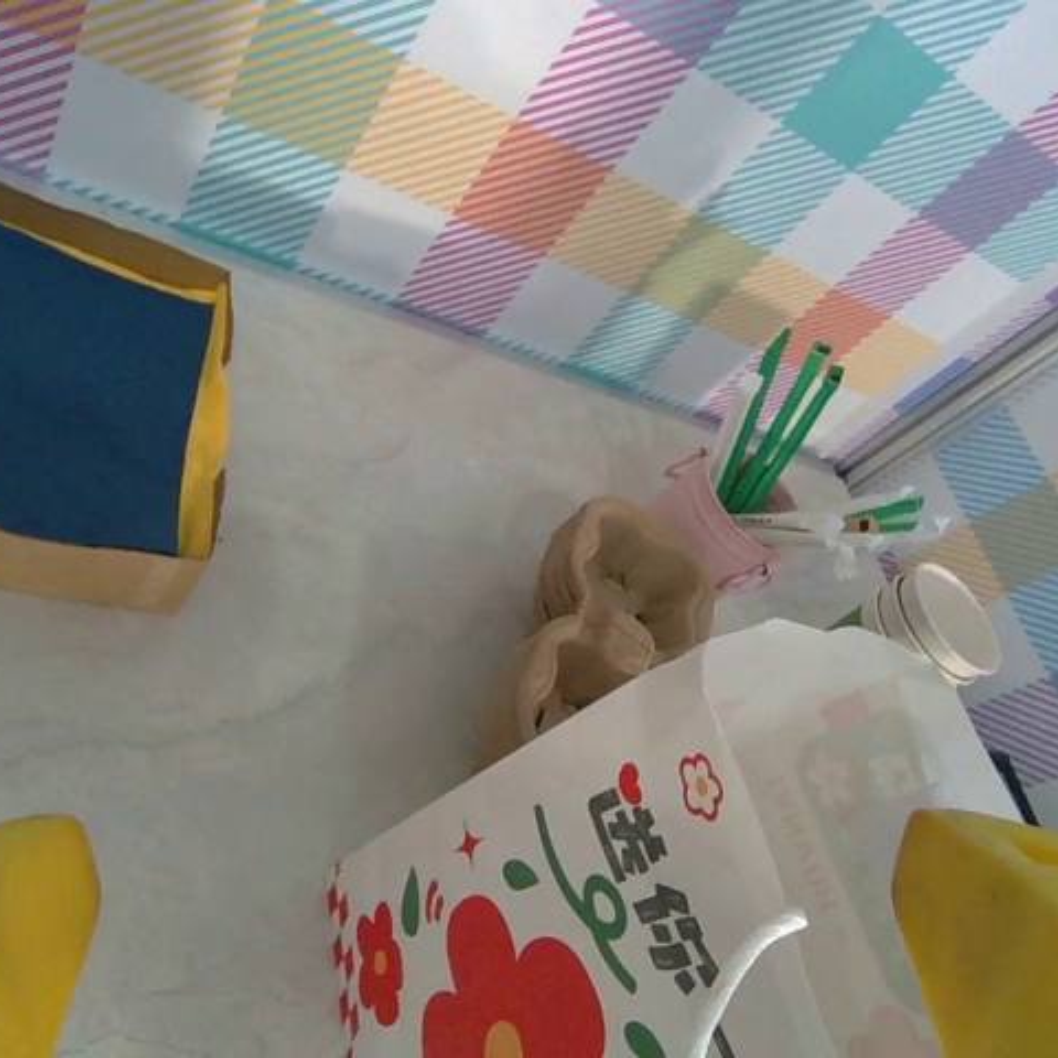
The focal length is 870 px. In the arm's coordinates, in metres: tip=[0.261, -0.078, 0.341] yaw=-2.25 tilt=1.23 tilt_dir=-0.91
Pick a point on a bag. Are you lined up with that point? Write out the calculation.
Bag: pixel (565, 904)
Spot straight below the gripper: below the picture
Error right in the picture ≈ 0.123 m
Error up in the picture ≈ 0.053 m
Picture right, in the arm's axes = (cos(yaw), sin(yaw)) = (cos(-2.25), sin(-2.25)) = (-0.628, -0.778)
Picture up, in the arm's axes = (-sin(yaw), cos(yaw)) = (0.778, -0.628)
Move = error right × picture right + error up × picture up = 0.123 × (-0.628, -0.778) + 0.053 × (0.778, -0.628) = (-0.036, -0.129) m
New position = tip + move = (0.261, -0.078) + (-0.036, -0.129) = (0.225, -0.207) m
Length of the move = √((-0.036)² + (-0.129)²) = 0.134 m
Lined up (within 0.02 m)? 0.134 ≥ 0.02, so no
